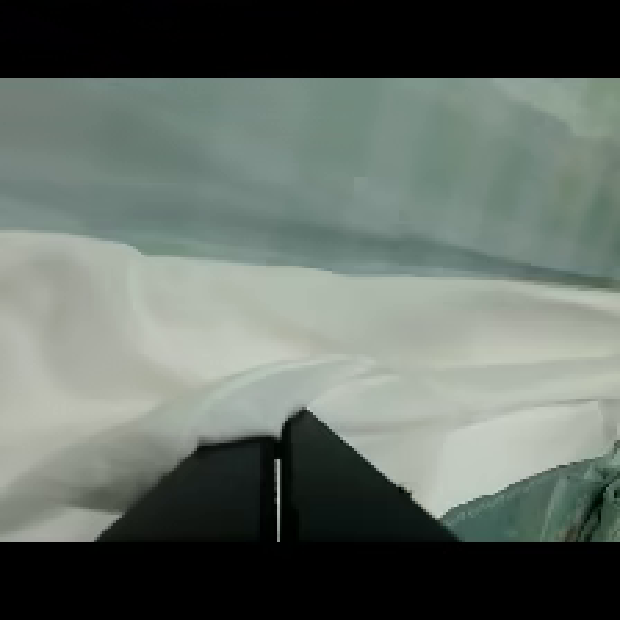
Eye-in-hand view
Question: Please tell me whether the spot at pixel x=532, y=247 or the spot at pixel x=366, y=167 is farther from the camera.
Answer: the spot at pixel x=532, y=247

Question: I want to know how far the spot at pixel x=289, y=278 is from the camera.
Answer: 27.1 cm

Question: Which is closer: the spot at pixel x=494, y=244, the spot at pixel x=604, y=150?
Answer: the spot at pixel x=494, y=244

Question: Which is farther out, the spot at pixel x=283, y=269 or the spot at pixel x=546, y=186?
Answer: the spot at pixel x=546, y=186

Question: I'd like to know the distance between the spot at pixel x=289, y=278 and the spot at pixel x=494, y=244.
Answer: 16.4 cm

